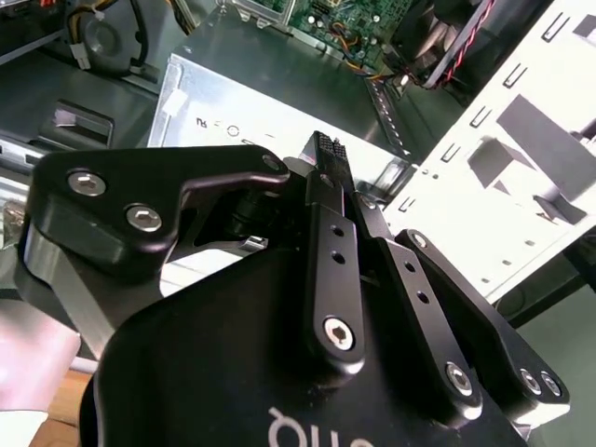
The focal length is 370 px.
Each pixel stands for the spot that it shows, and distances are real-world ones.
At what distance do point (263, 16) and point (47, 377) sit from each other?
1.376 feet

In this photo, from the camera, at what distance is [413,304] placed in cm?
8.8

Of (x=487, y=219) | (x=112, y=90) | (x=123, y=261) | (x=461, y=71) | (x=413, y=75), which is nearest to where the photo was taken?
(x=123, y=261)

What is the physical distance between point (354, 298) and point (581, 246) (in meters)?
1.897

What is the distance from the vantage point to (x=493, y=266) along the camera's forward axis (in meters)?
0.495

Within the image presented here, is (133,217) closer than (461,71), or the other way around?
(133,217)

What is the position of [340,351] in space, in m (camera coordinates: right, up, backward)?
(0.008, -0.023, -0.066)

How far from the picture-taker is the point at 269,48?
253 mm

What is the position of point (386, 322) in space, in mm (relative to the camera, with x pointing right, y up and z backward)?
(22, -25, -91)

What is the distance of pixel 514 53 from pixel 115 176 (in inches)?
6.66

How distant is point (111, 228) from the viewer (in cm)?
7.0

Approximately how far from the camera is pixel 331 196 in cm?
12.3

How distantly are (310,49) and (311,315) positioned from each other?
0.935 ft

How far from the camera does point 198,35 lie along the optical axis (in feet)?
0.686

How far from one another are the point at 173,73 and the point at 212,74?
0.019 meters

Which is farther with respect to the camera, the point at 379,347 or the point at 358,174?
the point at 358,174

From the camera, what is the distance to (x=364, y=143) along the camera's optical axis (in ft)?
0.673

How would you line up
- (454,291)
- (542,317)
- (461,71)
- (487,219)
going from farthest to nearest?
(542,317)
(487,219)
(461,71)
(454,291)

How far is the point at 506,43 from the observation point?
0.553 ft

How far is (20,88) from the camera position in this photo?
27.3 cm

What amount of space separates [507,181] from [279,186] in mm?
368

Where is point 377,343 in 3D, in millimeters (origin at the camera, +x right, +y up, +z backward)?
(19, -27, -84)

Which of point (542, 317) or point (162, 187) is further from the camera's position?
point (542, 317)
